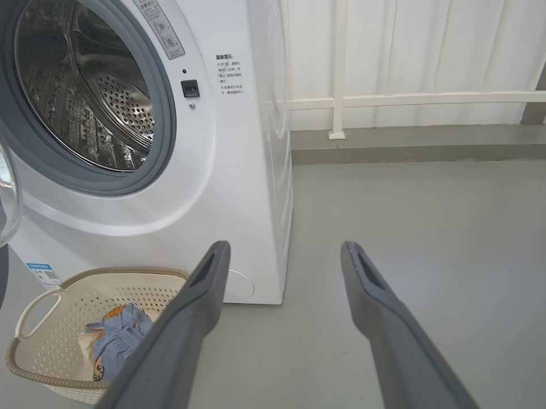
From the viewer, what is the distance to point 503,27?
898mm

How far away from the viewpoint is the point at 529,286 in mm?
573

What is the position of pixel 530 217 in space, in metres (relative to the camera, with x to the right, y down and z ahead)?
(0.733, 0.037, 0.765)

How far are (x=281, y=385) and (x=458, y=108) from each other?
4.099 feet

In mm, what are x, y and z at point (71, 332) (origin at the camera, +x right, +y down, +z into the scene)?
(-384, 245, 528)

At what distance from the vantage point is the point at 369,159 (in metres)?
1.147

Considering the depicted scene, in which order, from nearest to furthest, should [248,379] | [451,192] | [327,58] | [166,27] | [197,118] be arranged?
1. [166,27]
2. [197,118]
3. [248,379]
4. [451,192]
5. [327,58]

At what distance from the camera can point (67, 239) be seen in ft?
1.778

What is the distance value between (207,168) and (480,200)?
34.24 inches

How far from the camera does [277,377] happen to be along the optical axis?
47.7 cm

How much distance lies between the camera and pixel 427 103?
1081 mm

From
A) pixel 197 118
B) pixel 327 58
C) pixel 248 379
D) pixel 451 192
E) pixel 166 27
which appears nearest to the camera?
pixel 166 27

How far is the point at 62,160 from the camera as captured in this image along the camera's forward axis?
0.496 m

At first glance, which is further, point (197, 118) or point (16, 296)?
point (16, 296)

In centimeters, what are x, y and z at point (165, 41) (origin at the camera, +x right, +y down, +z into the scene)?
(-13.3, -20.2, 34.5)

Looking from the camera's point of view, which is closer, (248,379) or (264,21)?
(264,21)

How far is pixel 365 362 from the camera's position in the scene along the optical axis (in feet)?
1.579

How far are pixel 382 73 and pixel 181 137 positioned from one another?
0.942 meters

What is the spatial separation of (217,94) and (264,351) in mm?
450

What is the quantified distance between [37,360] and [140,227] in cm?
27.5

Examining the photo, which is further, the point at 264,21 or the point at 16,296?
the point at 16,296

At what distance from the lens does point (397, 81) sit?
1.070 metres

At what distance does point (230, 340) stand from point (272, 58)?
1.715ft
